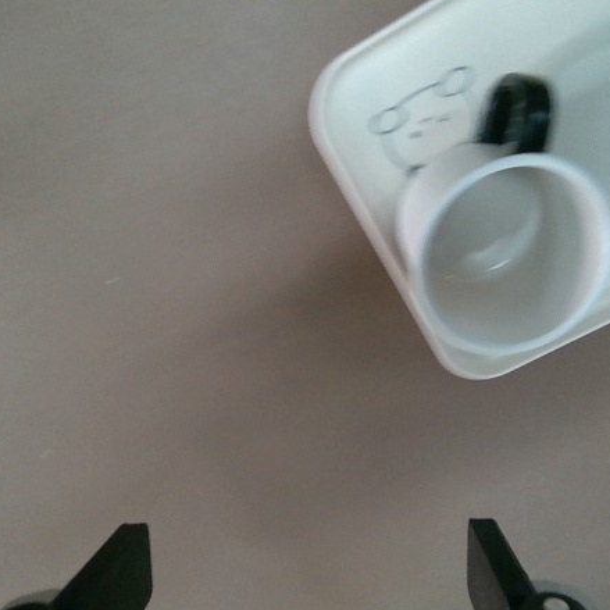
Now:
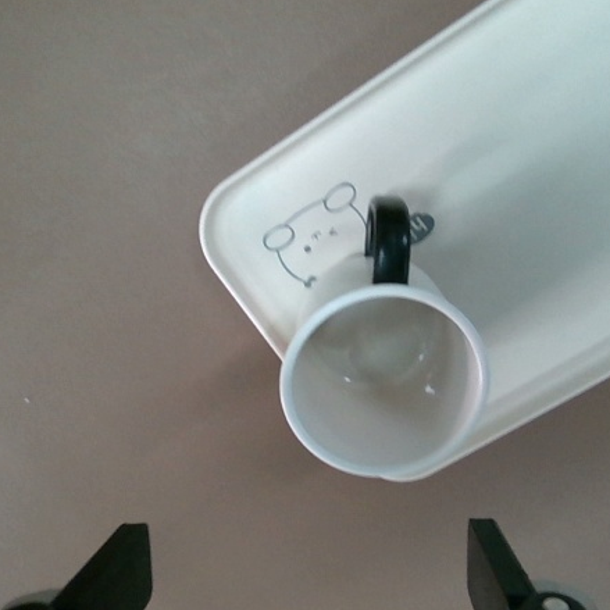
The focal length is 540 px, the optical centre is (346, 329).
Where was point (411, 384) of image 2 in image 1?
[501, 281]
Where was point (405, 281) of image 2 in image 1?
[543, 154]
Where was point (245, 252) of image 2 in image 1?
[352, 134]
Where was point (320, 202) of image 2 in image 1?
[433, 86]
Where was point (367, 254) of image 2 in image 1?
[477, 141]
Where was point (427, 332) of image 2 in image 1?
[520, 230]
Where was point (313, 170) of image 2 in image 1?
[431, 50]
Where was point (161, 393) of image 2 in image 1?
[250, 280]
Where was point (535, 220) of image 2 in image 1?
out of view
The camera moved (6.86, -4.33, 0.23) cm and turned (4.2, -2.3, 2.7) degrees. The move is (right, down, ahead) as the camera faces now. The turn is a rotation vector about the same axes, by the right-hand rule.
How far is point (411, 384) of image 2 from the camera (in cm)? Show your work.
Same point in image 1: (501, 281)
Lens distortion: small
With the camera's turn undone = (501, 281) rotated by (-4.2, 2.3, -2.7) degrees = (522, 313)
Parallax in x = 522 − 411 = 111 px
Pixels from centre = 522 − 346 = 176 px
Depth = (focal length × move right − pixels from centre × move ahead) / parallax = (540 × 6.86 − 176 × 0.23) / 111 = (3704.4 − 40.48) / 111 = 3663.92 / 111 = 33.0 cm
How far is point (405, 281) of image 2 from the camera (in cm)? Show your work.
Same point in image 1: (543, 154)
Lens distortion: small
With the camera's turn undone = (543, 154) rotated by (-4.2, 2.3, -2.7) degrees = (556, 185)
Parallax in x = 556 − 405 = 151 px
Pixels from centre = 556 − 346 = 210 px
Depth = (focal length × move right − pixels from centre × move ahead) / parallax = (540 × 6.86 − 210 × 0.23) / 151 = (3704.4 − 48.3) / 151 = 3656.1 / 151 = 24.2 cm
